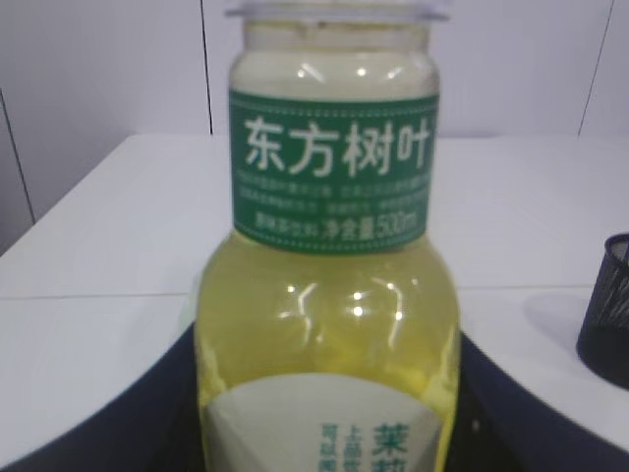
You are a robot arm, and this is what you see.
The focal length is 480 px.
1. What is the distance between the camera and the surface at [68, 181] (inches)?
41.1 in
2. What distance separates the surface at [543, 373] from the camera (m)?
0.397 m
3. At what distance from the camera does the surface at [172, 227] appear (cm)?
62.8 cm
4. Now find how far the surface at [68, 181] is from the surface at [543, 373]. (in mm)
986 mm
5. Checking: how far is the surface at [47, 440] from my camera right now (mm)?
333 mm
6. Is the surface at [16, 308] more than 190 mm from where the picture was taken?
yes
